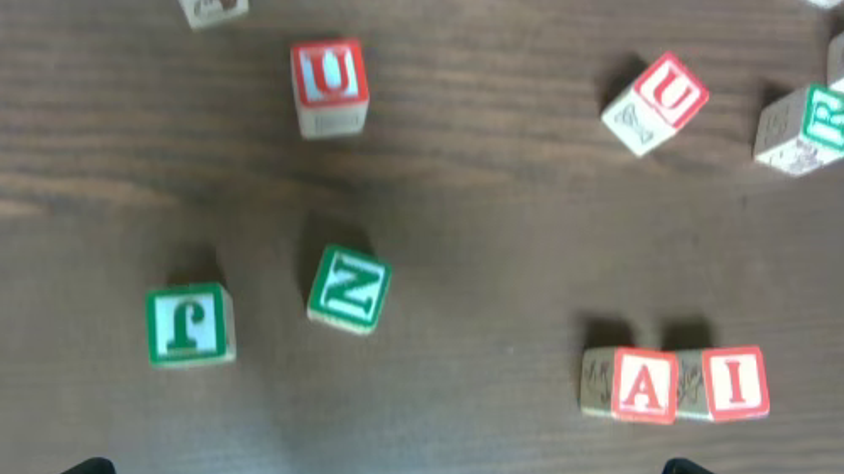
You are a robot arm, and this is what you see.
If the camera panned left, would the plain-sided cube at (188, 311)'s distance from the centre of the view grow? no
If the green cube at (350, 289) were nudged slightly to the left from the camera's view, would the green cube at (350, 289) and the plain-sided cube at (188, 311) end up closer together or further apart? closer together
